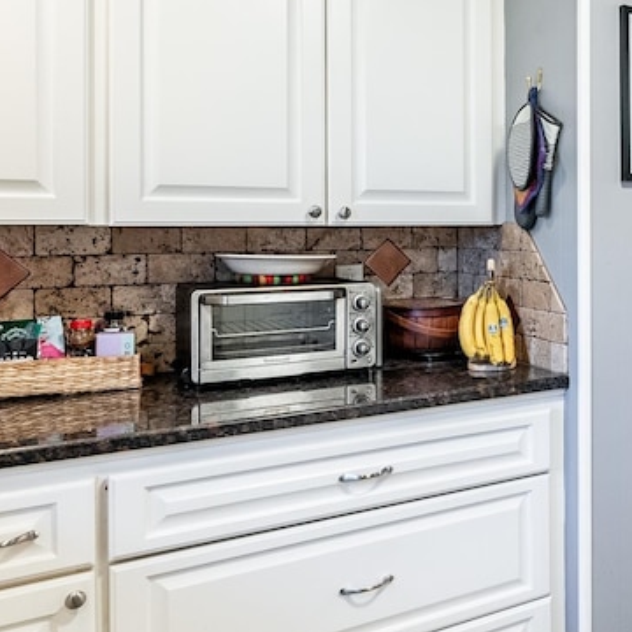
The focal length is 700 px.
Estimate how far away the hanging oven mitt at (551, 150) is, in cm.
185.9
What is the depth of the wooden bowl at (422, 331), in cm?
209.0
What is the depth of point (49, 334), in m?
1.732
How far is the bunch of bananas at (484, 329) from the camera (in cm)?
190.5
